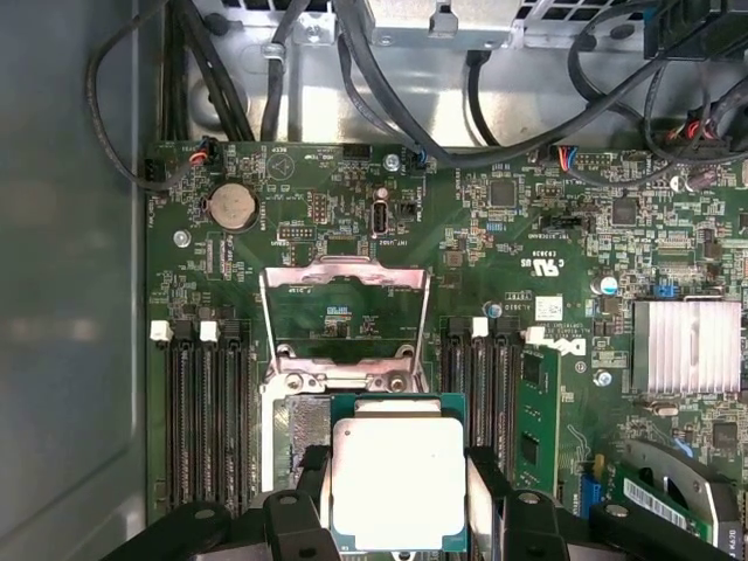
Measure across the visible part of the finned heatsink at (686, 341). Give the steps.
Real size ~ 4.2 cm
Endpoints: (686, 300), (686, 393)
Size in the image = 393 - 300 = 93 px
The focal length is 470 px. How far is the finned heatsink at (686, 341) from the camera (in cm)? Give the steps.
Distance from the camera = focal length * real size / size in the image = 470 * 4.2 / 93 = 21.2 cm
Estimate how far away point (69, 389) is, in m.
0.157
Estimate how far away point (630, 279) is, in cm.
21.8
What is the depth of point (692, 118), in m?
0.210
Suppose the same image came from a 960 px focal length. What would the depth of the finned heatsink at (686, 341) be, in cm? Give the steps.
Distance from the camera = focal length * real size / size in the image = 960 * 4.2 / 93 = 43.4 cm
